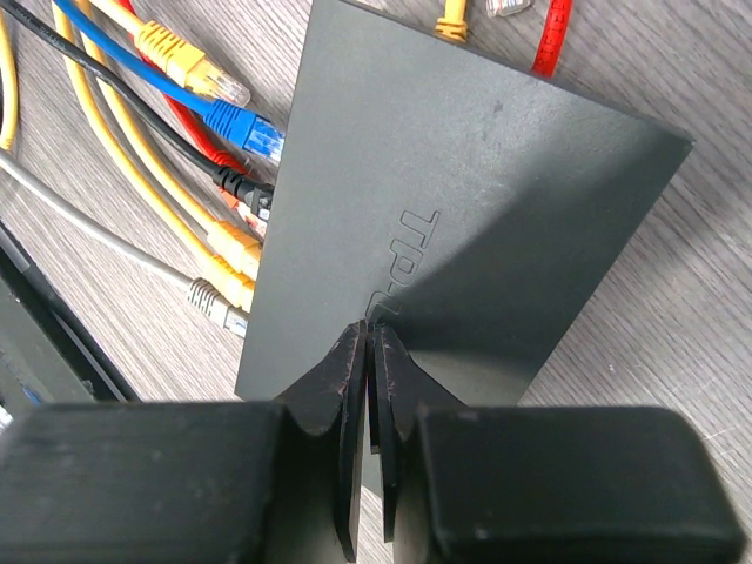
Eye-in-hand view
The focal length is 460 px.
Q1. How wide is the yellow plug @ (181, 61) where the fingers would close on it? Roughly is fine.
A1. Around 15 mm.

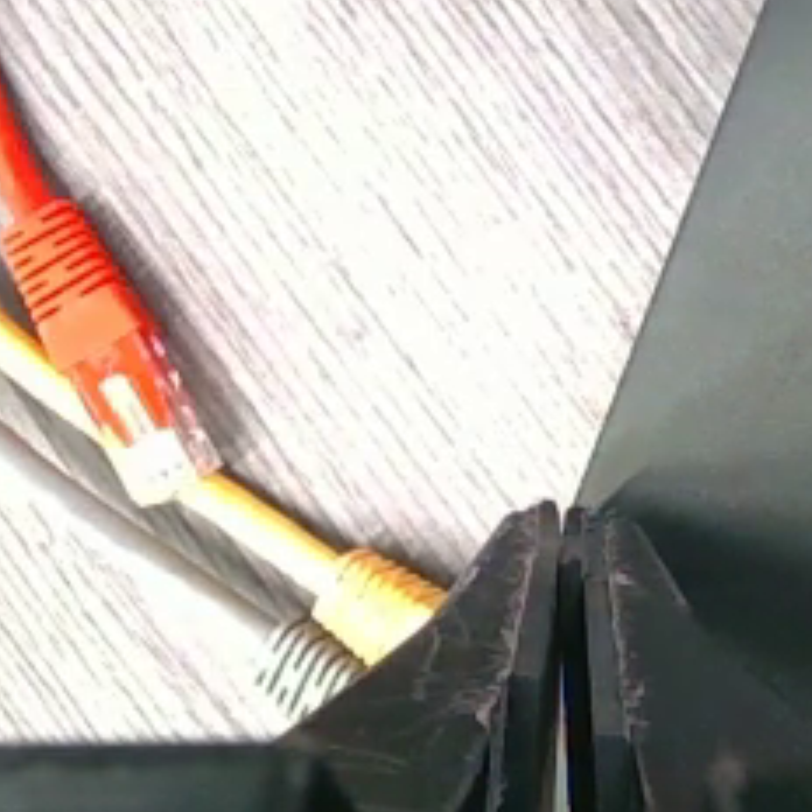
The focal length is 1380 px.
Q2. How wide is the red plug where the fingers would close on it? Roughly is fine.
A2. Around 14 mm.

